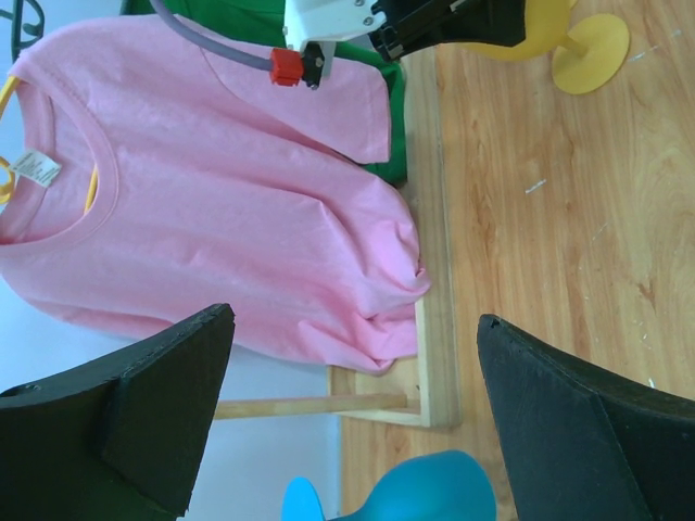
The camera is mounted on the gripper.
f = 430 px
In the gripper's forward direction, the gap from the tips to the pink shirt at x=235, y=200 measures 27.5 cm.
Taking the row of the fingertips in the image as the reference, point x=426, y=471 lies below it.
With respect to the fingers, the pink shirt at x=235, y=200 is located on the left.
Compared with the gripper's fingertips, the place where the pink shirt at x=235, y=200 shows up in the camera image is higher.
